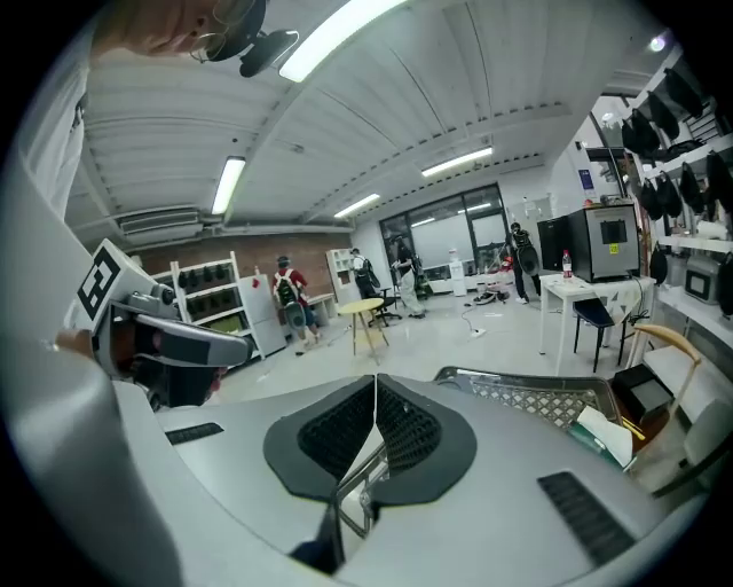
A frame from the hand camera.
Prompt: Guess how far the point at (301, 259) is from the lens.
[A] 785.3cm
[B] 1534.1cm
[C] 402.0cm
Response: C

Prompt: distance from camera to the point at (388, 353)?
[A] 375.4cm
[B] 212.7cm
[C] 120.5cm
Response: B

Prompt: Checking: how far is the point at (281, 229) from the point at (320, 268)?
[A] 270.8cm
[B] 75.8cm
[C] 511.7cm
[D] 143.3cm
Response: D

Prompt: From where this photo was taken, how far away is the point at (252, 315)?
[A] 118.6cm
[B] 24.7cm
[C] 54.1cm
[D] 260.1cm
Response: D

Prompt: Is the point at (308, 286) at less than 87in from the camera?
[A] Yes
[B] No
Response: B

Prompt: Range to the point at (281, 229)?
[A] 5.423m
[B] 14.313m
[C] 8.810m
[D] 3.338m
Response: D

